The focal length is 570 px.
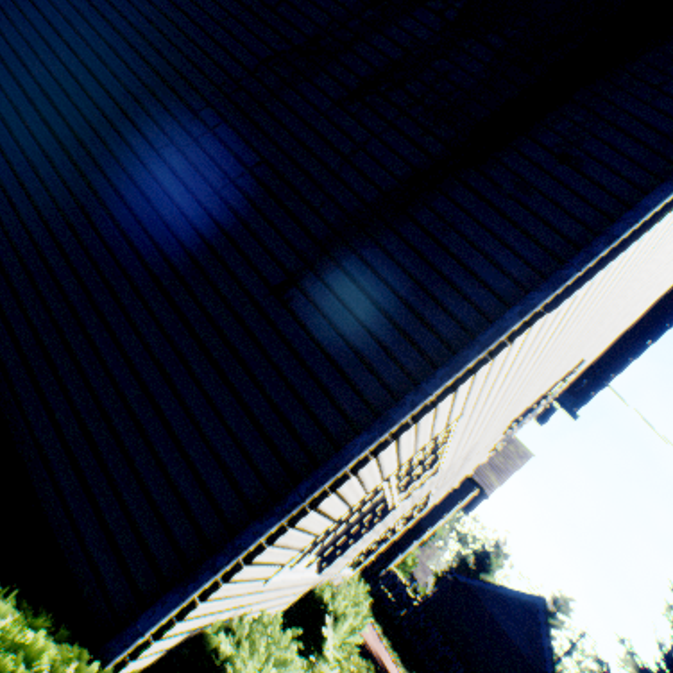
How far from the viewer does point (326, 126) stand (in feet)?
15.6

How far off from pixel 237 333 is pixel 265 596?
8.96 feet

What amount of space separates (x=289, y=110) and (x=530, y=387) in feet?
15.3

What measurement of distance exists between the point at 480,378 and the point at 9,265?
3899mm

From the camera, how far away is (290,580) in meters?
5.81

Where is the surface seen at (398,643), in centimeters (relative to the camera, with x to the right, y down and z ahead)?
(227, 1202, 2553)

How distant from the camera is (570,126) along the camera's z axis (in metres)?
4.49

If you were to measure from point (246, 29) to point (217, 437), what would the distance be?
3963 millimetres

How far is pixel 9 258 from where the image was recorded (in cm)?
462

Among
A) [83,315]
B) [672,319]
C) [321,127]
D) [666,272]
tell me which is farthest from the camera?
[672,319]

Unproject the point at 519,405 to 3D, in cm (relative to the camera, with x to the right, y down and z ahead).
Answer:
(252, 89, 860)

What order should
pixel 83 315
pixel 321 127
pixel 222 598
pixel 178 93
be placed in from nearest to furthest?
pixel 222 598 → pixel 83 315 → pixel 321 127 → pixel 178 93

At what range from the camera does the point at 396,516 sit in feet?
29.1

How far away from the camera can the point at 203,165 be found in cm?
475

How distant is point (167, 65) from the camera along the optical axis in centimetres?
523

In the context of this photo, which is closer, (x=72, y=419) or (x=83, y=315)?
(x=72, y=419)

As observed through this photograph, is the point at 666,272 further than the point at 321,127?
Yes

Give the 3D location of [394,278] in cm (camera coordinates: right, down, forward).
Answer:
(41, -44, 421)

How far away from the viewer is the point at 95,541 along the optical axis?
3794 mm

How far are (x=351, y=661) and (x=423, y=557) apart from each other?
69141 mm

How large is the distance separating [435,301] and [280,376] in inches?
47.6

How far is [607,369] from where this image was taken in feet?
43.5

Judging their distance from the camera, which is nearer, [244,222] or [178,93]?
[244,222]
